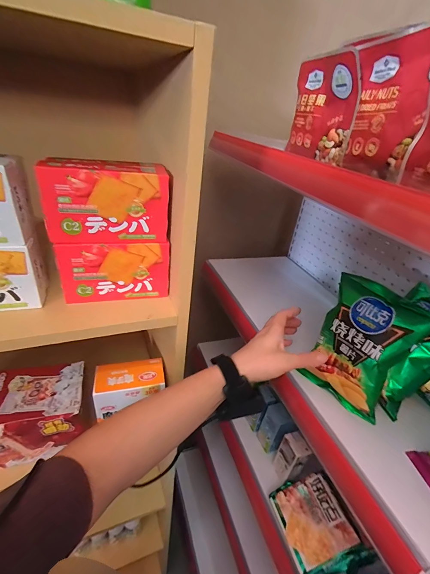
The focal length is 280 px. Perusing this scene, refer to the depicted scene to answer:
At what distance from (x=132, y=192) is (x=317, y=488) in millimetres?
634

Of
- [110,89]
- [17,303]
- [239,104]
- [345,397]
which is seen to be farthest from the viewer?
[239,104]

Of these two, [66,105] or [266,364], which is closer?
[266,364]

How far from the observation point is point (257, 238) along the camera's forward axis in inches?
37.79

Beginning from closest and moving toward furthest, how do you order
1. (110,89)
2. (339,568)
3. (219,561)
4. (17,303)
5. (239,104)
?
(17,303) → (339,568) → (110,89) → (239,104) → (219,561)

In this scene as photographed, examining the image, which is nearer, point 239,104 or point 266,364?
point 266,364

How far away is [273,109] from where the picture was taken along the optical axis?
780 millimetres

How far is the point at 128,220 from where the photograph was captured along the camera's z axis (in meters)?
0.363

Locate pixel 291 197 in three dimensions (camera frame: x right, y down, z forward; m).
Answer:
(0.245, -0.288, 0.902)

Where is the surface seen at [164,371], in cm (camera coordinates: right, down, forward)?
(-9.7, 16.3, 54.1)

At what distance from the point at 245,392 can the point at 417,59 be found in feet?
1.217

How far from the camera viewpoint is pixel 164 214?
0.375 metres

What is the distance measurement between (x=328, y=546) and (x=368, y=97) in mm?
679

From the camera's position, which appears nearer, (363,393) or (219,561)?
(363,393)

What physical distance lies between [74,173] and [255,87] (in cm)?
60.6

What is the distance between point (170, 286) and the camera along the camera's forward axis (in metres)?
0.431

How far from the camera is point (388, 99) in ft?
0.785

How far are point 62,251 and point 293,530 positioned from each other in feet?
2.062

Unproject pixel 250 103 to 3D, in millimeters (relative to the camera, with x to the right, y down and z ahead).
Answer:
(93, -481, 738)

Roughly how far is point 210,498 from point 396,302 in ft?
3.920

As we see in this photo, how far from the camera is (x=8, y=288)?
0.358 m

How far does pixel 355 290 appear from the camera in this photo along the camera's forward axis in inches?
16.65

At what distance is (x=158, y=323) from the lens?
40.5cm
